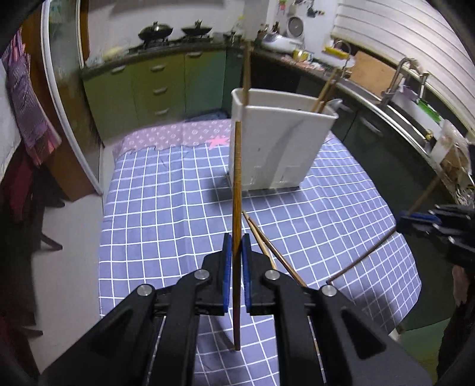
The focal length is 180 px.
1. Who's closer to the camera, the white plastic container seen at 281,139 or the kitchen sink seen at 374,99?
white plastic container
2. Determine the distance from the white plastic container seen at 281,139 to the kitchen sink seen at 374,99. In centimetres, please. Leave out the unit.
102.6
